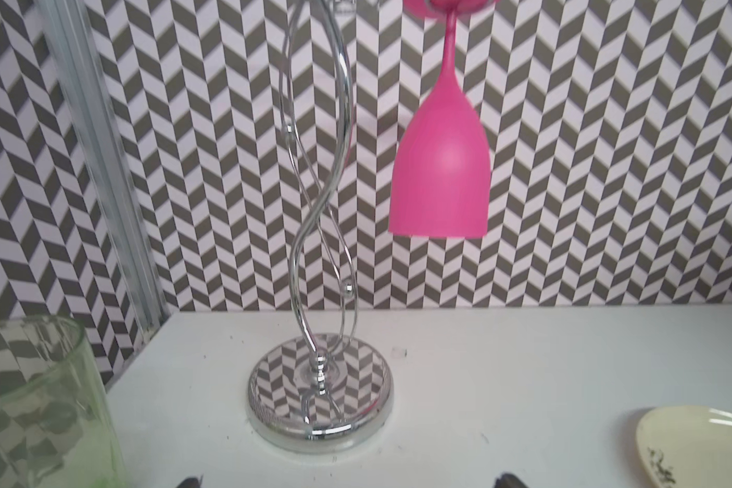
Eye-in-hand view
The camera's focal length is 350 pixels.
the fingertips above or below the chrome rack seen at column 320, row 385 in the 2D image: below
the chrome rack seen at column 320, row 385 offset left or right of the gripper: 1 cm left
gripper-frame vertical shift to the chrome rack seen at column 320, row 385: 15 cm down
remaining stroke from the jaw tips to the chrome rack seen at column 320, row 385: 21 cm
